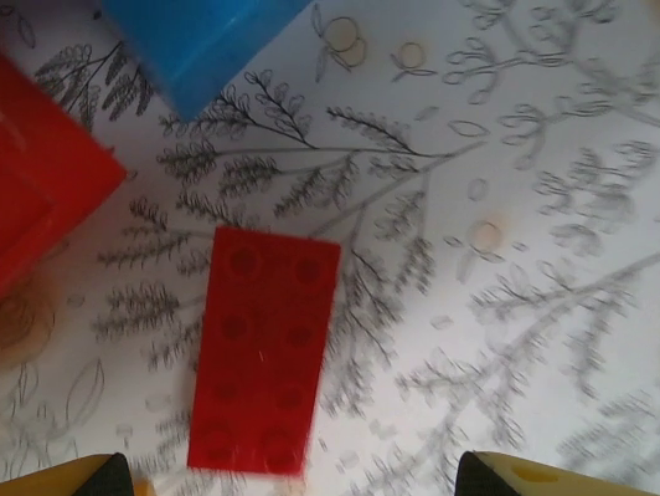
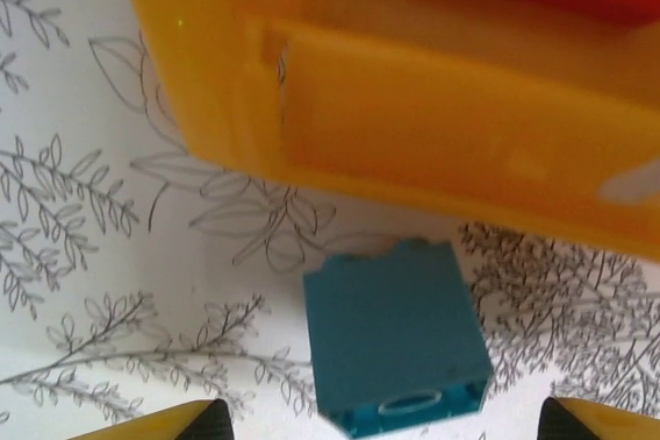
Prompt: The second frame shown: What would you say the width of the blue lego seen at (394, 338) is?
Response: 3.1 centimeters

